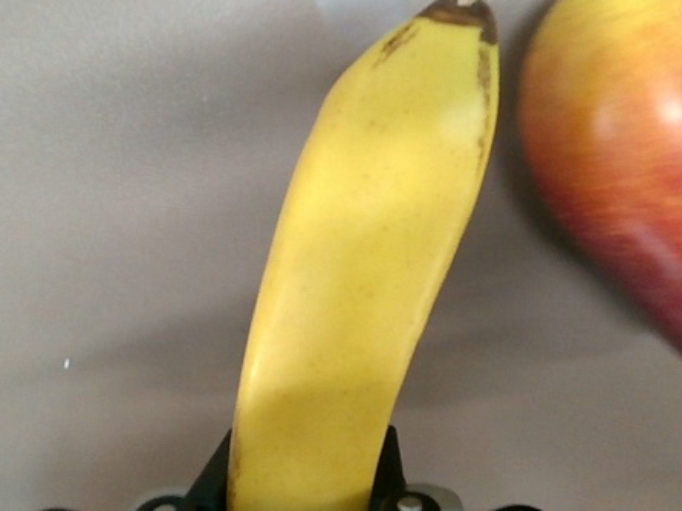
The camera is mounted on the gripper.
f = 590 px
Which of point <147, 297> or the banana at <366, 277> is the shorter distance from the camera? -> banana at <366, 277>
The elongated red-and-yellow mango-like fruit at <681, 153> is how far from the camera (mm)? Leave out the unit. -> 127
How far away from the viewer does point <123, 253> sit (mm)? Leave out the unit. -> 195
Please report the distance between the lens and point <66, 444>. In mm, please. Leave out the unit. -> 228
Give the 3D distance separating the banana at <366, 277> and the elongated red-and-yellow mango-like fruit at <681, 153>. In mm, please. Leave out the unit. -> 75
